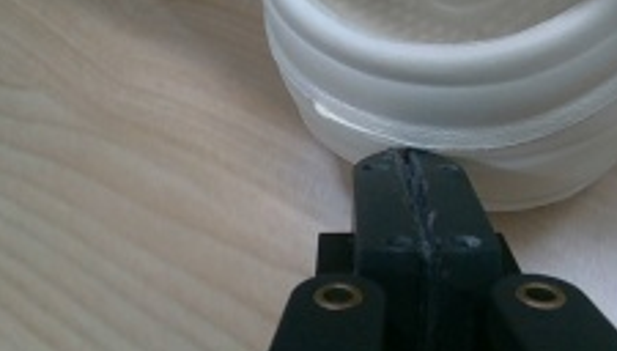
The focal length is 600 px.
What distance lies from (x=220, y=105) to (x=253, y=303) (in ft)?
0.194

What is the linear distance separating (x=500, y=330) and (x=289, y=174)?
0.099 m

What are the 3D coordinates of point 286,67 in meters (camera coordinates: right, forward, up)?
(-0.004, 0.118, 0.021)

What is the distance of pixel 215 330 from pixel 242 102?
0.064m

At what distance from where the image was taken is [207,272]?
0.157 metres

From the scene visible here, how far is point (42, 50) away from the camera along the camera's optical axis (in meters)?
0.205

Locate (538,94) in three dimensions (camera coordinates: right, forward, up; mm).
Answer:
(35, 89, 12)

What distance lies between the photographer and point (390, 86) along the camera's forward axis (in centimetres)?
9.5

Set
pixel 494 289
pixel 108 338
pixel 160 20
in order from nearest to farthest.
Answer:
pixel 494 289 < pixel 108 338 < pixel 160 20

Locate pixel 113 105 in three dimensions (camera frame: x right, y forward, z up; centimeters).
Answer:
(-5.9, 18.7, 2.1)

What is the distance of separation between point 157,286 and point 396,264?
9.8cm

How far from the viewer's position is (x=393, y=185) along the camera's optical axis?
9.3cm

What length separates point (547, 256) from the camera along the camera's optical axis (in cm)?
13.4

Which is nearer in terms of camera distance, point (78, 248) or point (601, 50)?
point (601, 50)

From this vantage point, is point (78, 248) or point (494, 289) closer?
point (494, 289)

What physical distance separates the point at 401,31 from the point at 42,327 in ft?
0.404

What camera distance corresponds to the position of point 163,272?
0.528 ft

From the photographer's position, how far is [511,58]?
0.086m

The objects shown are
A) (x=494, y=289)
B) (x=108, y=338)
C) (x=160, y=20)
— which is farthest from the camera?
(x=160, y=20)

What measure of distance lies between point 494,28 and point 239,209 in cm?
8.3

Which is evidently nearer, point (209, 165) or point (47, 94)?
point (209, 165)

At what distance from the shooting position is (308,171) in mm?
160

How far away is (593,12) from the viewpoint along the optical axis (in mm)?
82
